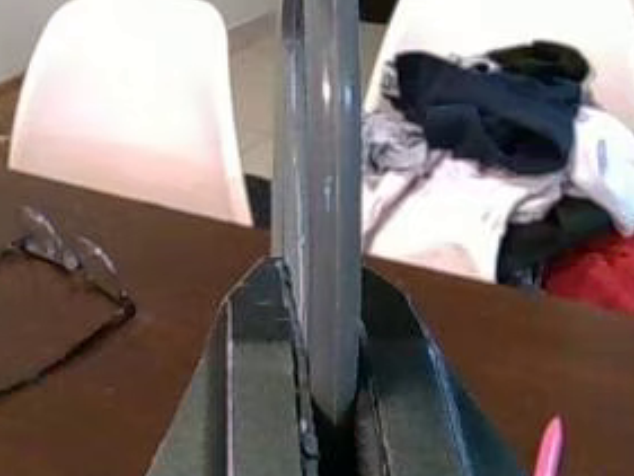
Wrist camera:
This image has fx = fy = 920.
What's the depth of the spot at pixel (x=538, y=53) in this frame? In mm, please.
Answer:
1039 millimetres.
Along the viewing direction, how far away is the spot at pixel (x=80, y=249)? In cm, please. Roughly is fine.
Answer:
65 centimetres.
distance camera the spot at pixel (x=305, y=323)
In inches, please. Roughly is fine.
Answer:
3 inches.
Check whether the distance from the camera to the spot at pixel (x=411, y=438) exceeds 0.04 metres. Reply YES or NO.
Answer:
YES.
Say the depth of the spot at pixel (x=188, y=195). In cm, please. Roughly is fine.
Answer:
89 centimetres.
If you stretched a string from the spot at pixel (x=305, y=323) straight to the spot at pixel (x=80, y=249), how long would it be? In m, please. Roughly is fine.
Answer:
0.60 metres.
